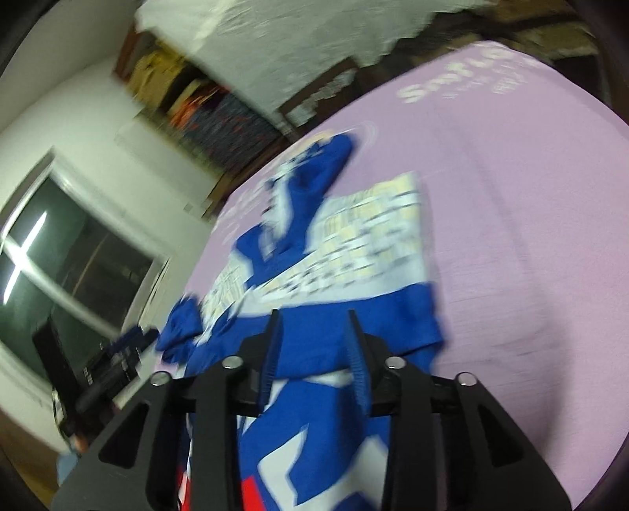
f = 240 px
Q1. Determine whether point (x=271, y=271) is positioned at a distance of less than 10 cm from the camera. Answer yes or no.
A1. No.

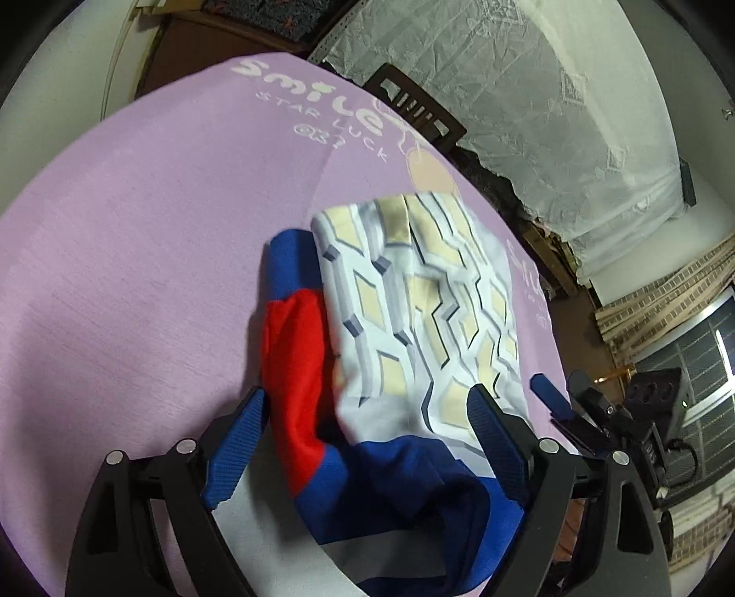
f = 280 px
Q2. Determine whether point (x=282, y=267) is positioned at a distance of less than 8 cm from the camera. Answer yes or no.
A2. No.

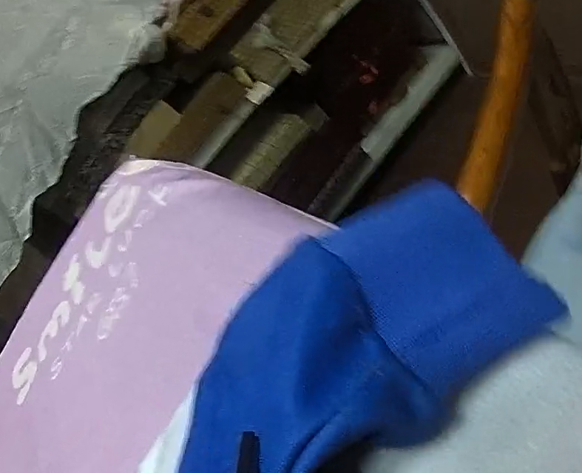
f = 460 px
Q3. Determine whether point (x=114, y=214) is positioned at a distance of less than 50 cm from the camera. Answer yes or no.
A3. Yes.

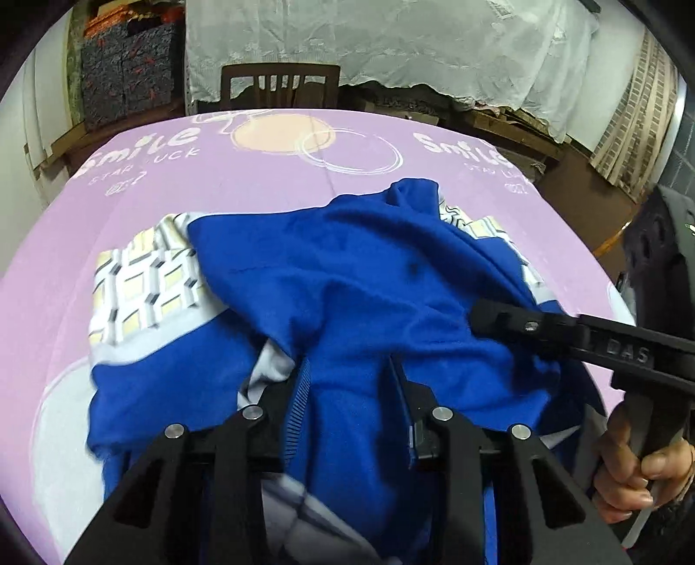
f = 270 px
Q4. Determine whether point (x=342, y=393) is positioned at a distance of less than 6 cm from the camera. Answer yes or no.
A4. No.

